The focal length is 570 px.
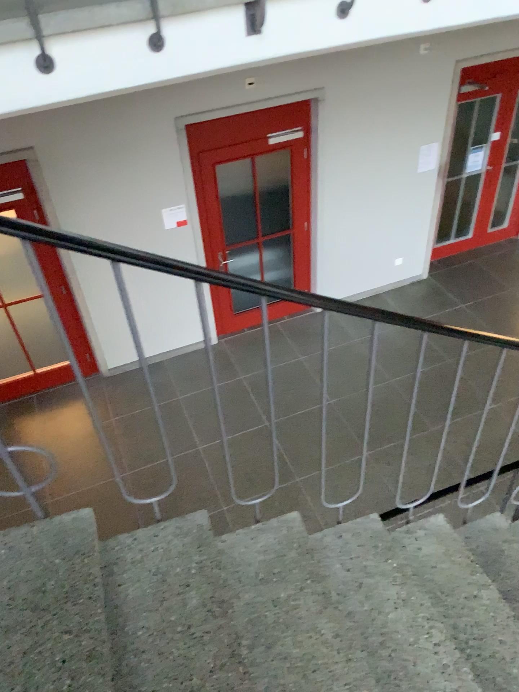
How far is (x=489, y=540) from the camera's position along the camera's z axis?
86.6 inches

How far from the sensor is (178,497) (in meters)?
4.86

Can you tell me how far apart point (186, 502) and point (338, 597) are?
128 inches

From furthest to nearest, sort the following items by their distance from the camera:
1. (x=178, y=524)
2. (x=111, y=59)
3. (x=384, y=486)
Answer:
(x=384, y=486) → (x=178, y=524) → (x=111, y=59)

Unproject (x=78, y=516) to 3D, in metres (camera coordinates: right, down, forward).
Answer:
(-0.46, 0.46, 1.47)

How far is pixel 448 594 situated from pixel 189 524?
924 mm

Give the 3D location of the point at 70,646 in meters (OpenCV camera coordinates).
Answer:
(-0.41, 0.67, 1.25)

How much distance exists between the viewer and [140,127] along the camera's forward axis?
4652mm

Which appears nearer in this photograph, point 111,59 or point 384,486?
point 111,59

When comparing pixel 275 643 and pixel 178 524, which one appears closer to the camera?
pixel 275 643

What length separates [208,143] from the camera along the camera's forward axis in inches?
194

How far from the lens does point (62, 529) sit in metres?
1.45

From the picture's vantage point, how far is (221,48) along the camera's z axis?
5.23 feet

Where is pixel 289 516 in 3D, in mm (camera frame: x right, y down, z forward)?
(101, 578, 1856)

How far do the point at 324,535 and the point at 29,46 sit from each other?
1622mm

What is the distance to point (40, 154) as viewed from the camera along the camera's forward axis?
14.7ft

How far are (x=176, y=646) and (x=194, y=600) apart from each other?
113 millimetres

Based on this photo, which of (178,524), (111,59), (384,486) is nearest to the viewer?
(111,59)

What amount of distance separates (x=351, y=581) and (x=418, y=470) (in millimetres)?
3251

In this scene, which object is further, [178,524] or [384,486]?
[384,486]

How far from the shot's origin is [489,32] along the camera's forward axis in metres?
2.22

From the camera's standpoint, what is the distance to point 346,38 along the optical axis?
170 cm

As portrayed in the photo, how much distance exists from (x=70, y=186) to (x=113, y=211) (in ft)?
1.33
